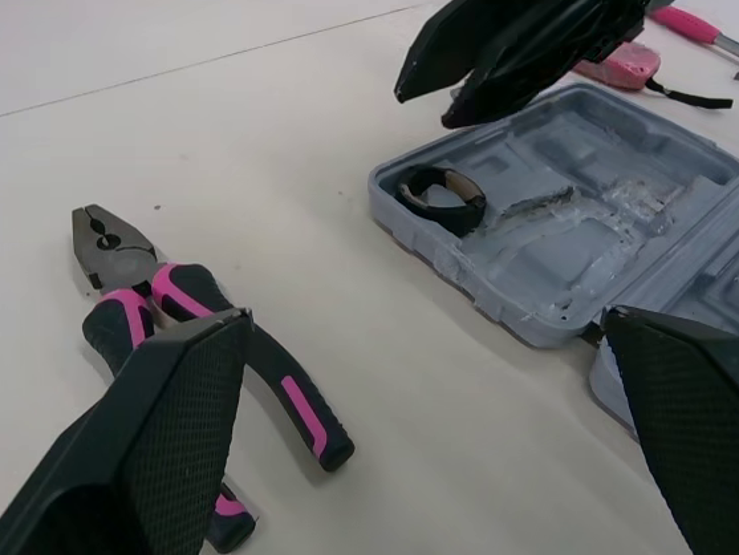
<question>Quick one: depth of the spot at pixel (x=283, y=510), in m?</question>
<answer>~0.159 m</answer>
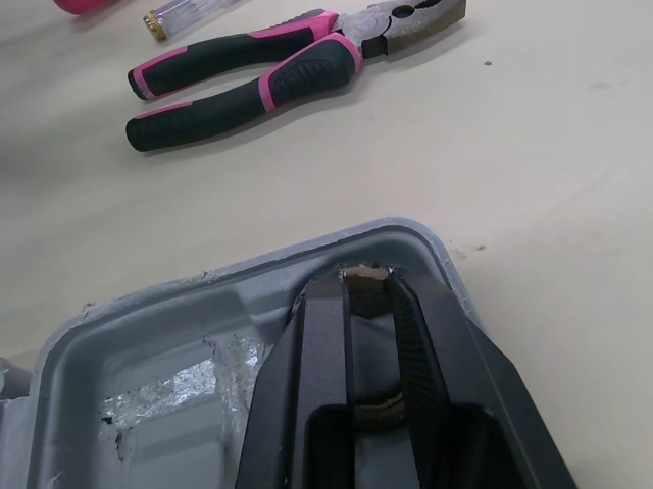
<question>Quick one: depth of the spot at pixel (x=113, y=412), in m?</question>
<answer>~0.121 m</answer>
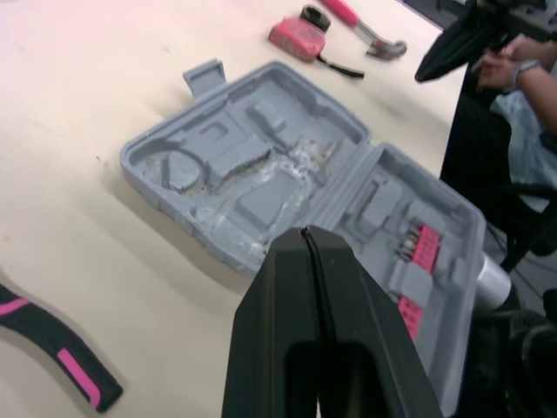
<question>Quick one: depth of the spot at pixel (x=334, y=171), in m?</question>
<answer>~0.286 m</answer>
